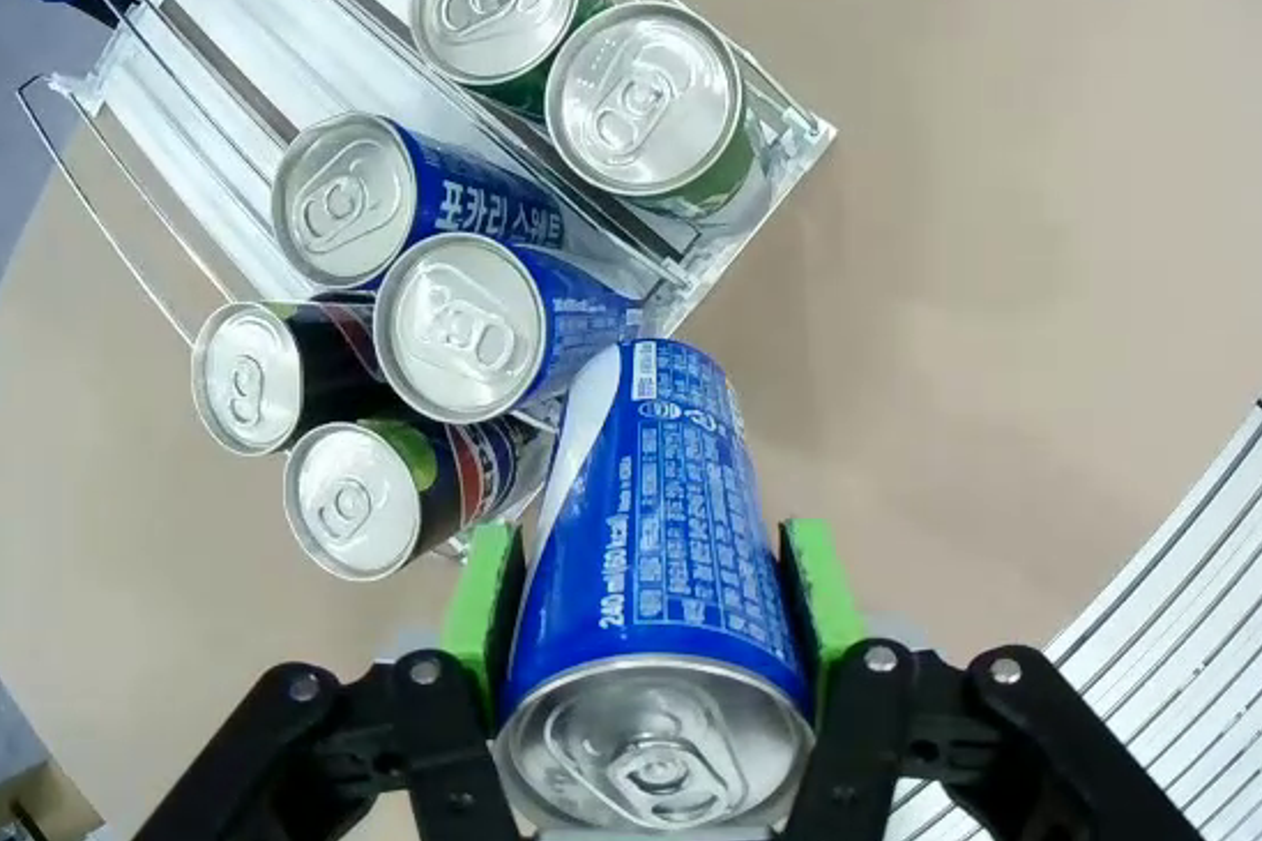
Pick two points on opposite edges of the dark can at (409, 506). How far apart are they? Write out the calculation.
Real size ≈ 4.4 cm
Endpoints: (409, 422), (409, 561)
Size in the image = 561 − 422 = 139 px
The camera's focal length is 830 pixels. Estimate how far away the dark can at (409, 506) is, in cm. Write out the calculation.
Distance from the camera = focal length × real size ÷ size in the image = 830 × 4.4 ÷ 139 = 26.3 cm
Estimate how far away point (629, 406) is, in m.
0.177
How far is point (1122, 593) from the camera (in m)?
0.435
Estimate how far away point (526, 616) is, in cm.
12.3
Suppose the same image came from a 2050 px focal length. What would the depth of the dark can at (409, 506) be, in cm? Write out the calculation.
Distance from the camera = focal length × real size ÷ size in the image = 2050 × 4.4 ÷ 139 = 64.9 cm
